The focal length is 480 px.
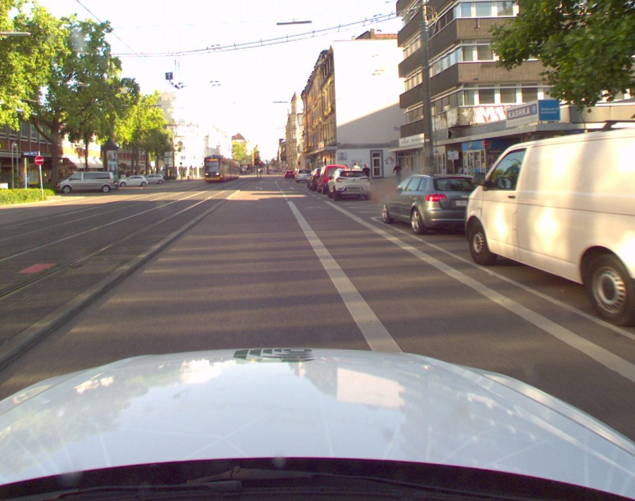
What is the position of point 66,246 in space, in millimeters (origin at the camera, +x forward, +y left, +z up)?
(9258, 5076, 70)

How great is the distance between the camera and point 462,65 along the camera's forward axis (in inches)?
1265

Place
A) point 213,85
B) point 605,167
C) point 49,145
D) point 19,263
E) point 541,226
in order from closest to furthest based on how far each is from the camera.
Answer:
point 605,167, point 541,226, point 19,263, point 213,85, point 49,145

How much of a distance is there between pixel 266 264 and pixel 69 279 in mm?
2936

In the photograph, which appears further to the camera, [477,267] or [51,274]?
[477,267]

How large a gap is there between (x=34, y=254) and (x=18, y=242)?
1.88 m

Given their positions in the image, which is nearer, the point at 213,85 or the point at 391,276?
the point at 391,276

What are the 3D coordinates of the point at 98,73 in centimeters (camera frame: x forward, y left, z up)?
(4017, 2023, 1589)

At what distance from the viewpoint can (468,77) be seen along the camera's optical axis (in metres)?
31.8

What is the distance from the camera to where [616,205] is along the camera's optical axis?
490 centimetres

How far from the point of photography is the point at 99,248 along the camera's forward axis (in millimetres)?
9094

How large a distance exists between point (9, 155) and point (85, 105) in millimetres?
8676

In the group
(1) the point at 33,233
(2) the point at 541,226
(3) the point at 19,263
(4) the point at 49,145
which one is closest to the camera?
(2) the point at 541,226

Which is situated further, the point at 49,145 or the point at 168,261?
the point at 49,145

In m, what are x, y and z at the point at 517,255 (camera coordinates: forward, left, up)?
(6.81, -2.61, -0.02)

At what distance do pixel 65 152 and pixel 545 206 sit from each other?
6185 centimetres

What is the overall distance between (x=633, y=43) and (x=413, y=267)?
6054 mm

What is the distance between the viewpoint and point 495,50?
12.2m

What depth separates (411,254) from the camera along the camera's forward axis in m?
8.89

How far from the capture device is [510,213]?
6.86 meters

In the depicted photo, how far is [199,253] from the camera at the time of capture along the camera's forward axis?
8739mm

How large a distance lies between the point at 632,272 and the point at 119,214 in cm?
1513

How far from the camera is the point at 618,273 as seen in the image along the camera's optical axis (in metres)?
4.96
